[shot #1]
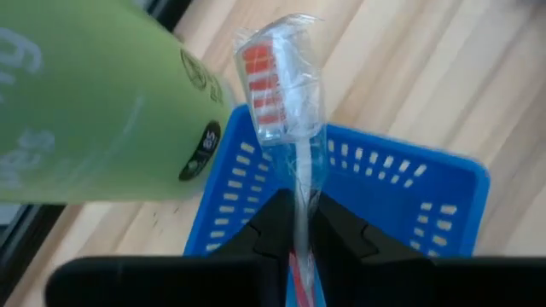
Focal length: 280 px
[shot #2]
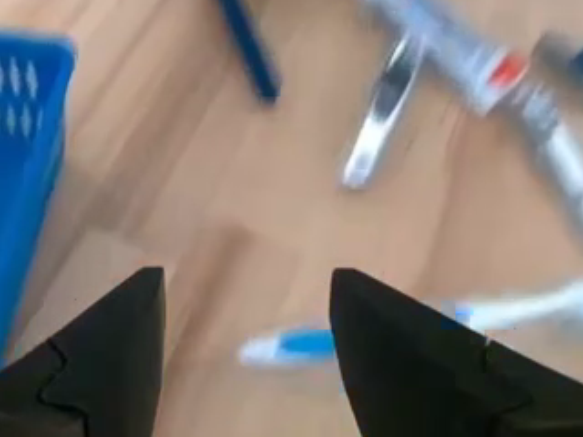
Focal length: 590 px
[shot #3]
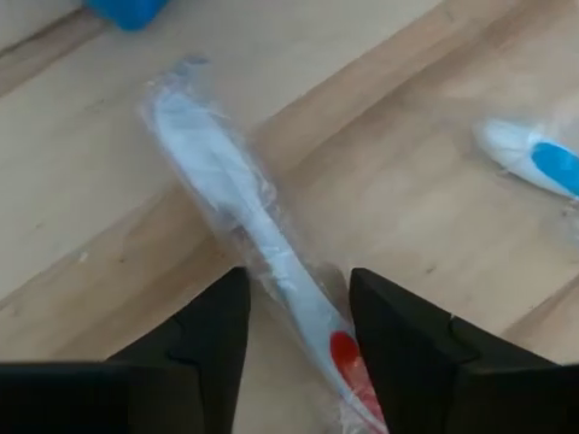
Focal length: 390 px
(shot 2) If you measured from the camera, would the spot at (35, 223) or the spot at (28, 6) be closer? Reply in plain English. Pretty sure it's the spot at (35, 223).
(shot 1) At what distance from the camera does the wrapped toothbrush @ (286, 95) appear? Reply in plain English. Looks like 9.0 centimetres.
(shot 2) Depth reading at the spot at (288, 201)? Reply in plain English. 25.8 centimetres from the camera.
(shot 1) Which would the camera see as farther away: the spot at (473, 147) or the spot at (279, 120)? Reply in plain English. The spot at (473, 147) is farther.
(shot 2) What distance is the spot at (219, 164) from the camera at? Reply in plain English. Maybe 26.0 centimetres.
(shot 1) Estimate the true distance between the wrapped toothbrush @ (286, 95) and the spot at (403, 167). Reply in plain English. ~7.5 centimetres
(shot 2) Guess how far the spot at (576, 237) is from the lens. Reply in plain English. The depth is 27.2 centimetres.
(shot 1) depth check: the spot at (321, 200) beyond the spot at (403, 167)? No.
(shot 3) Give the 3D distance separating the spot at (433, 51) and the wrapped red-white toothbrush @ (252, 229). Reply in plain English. I get 7.1 centimetres.
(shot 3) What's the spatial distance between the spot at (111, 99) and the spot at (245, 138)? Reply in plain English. The distance is about 3.6 centimetres.
